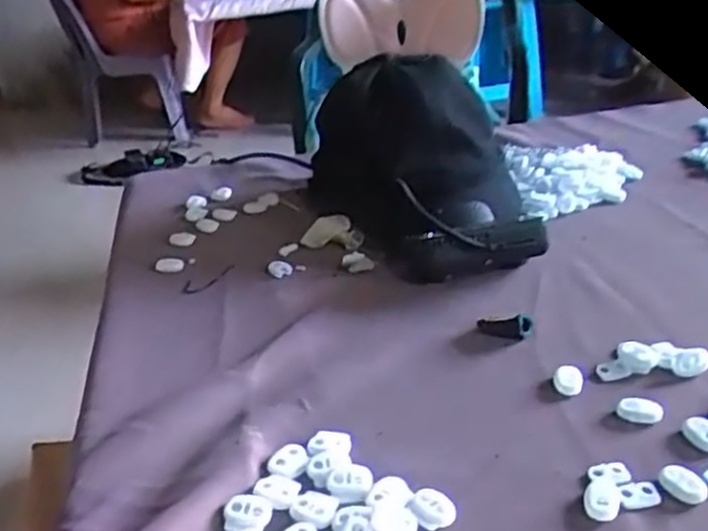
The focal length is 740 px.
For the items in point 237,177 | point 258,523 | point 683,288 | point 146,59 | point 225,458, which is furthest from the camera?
point 146,59

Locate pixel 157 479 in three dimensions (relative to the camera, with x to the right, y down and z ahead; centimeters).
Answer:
(-10.1, 11.0, 37.9)

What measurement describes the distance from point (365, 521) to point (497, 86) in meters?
1.89

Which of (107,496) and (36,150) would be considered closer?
(107,496)

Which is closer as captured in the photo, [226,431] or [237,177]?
[226,431]

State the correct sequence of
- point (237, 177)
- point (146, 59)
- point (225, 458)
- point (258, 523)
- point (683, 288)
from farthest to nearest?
1. point (146, 59)
2. point (237, 177)
3. point (683, 288)
4. point (225, 458)
5. point (258, 523)

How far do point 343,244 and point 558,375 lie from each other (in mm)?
230

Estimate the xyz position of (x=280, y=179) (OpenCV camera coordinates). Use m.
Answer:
(-0.077, -0.091, 0.773)

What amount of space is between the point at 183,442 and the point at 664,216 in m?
0.41

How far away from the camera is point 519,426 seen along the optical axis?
0.40 m

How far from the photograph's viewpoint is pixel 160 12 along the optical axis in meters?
2.36

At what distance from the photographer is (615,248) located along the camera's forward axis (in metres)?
0.56

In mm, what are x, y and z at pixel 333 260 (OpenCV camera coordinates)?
(-16, -4, 585)

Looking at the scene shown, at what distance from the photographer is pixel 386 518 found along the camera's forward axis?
0.34 meters

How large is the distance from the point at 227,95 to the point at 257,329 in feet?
7.96

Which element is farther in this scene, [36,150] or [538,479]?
[36,150]

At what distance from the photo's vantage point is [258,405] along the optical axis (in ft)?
1.40

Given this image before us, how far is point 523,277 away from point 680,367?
14.2 centimetres

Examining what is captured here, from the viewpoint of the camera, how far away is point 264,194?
73.0 centimetres

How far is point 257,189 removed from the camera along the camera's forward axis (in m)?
0.76

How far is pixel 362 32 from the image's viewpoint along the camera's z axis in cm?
150.2

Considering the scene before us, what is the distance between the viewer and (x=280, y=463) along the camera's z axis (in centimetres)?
37.8
